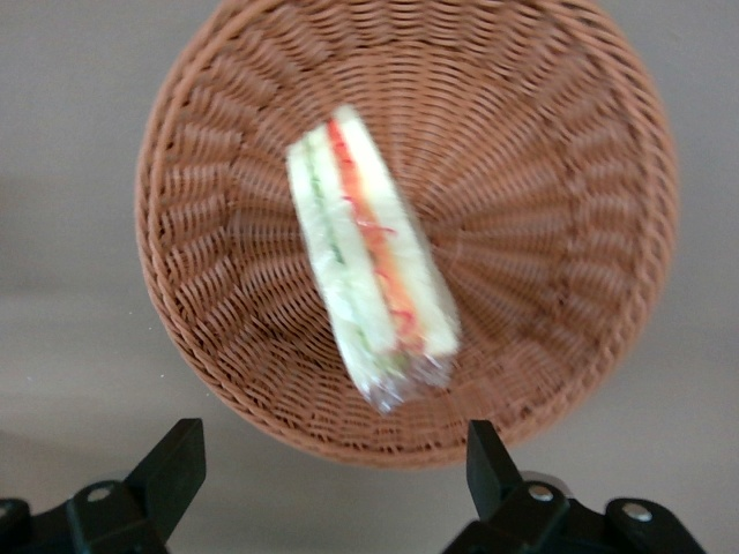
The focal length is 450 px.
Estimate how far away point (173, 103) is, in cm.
22.5
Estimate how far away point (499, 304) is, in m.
0.30
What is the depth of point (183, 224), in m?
0.26
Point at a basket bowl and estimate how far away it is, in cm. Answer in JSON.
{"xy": [544, 221], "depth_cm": 27.9}
